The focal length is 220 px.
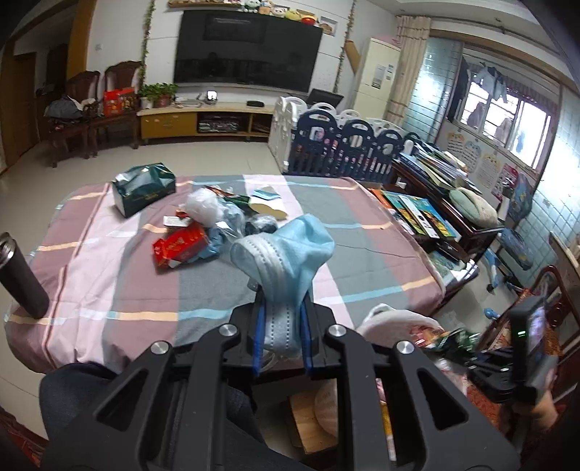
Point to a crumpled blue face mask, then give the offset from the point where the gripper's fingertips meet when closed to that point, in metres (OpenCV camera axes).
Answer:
(286, 253), offset (0.003, -0.025, -0.026)

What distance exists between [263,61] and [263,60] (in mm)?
15

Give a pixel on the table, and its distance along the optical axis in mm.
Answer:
(108,253), 342 mm

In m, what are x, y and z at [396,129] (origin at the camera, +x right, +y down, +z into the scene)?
(1.556, -1.380, 2.463)

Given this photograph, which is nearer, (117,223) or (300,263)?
(300,263)

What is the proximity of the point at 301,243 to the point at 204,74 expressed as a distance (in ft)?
8.876

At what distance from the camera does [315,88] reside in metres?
2.422

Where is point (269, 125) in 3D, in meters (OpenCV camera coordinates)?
(-0.124, -1.202, 2.294)

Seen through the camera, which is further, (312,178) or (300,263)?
(312,178)

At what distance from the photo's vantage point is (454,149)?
8.862 ft

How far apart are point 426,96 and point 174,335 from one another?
3.374 m

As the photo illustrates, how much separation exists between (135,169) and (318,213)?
1.582ft

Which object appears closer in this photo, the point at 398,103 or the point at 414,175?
the point at 414,175

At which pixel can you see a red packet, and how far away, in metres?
(179, 246), 0.357 metres

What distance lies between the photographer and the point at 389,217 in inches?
23.94

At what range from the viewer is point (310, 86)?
7.790 ft

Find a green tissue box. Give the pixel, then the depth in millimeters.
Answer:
[143, 188], 438 millimeters

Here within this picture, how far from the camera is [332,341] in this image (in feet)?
0.233

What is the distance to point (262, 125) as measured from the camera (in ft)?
7.487

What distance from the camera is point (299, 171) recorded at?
1.793 metres

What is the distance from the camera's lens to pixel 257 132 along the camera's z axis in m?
2.298

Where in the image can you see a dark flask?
[21,279]
